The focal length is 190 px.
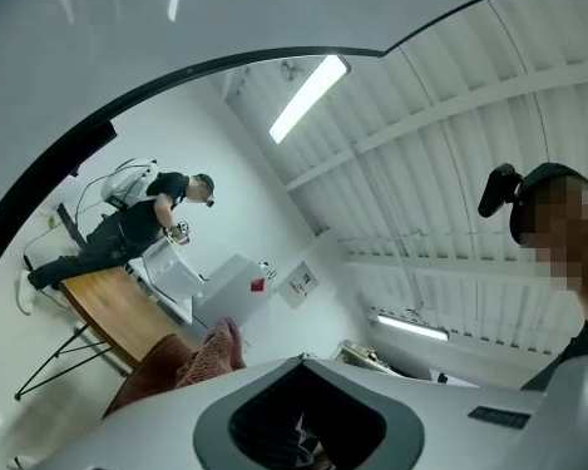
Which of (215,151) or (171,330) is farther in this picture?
(215,151)

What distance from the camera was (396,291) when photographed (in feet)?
8.99

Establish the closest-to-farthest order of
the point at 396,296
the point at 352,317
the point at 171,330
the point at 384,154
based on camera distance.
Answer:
the point at 171,330 < the point at 384,154 < the point at 396,296 < the point at 352,317

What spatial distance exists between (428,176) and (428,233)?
2.150 ft

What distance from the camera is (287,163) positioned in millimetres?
2799

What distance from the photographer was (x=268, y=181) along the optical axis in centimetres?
274.4

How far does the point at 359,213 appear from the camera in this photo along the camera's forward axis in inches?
94.40

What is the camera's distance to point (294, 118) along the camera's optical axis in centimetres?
164.4

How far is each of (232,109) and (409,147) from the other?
2.41 meters

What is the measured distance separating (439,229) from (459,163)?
72.2 centimetres

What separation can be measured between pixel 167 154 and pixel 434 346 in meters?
5.07

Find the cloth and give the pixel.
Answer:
[188,357]

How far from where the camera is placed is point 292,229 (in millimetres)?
2883

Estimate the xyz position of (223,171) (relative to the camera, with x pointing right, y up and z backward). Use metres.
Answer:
(-0.921, 0.856, -2.427)

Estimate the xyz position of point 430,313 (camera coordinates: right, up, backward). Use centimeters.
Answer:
(217.4, -120.1, -241.8)

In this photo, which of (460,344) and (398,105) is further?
(460,344)

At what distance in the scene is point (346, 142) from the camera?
1748 millimetres

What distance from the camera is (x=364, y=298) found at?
3.57 m
